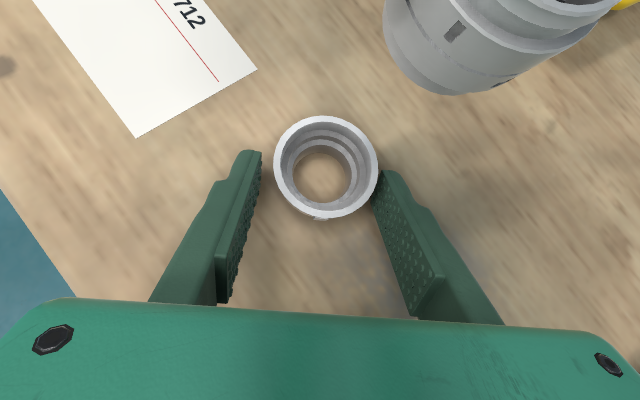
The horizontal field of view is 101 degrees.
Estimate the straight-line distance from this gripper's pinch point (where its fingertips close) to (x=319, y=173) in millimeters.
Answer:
3

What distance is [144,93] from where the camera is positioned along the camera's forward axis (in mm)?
141

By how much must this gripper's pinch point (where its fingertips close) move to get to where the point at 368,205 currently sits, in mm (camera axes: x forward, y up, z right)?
(4, -19, 28)

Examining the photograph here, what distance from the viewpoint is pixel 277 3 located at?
16.4cm

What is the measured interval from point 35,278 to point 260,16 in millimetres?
1212

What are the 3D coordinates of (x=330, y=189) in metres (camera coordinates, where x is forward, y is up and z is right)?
(0.147, 0.006, 0.006)

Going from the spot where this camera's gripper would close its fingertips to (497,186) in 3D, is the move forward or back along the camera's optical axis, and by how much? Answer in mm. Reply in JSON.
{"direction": "forward", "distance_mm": 19}

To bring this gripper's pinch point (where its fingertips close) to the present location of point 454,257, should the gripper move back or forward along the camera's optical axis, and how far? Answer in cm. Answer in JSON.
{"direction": "back", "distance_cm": 5.8}

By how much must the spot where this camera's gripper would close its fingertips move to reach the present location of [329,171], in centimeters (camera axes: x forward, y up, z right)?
(0.4, 0.1, 0.6)

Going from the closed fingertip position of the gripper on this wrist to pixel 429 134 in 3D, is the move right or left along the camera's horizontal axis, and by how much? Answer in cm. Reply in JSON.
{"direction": "right", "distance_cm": 6.9}

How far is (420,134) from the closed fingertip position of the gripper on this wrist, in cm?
7.0

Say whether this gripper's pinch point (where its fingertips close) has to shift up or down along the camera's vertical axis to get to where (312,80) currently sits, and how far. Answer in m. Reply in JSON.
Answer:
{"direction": "up", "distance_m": 0.056}

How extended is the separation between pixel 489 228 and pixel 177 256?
16.6 centimetres

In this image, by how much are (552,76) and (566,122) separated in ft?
0.117

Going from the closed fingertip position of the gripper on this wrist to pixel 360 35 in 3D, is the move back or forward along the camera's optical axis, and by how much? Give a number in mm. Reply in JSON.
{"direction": "forward", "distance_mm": 24}

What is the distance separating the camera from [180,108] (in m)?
0.142

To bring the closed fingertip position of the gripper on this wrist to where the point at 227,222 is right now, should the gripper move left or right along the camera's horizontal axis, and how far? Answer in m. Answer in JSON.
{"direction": "left", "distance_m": 0.029}

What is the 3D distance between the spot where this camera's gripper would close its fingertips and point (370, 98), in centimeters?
5.9

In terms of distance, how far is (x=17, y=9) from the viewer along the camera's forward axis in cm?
13.9

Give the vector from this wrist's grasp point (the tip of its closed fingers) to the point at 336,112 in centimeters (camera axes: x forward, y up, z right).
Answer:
(1.1, 3.7, 1.0)
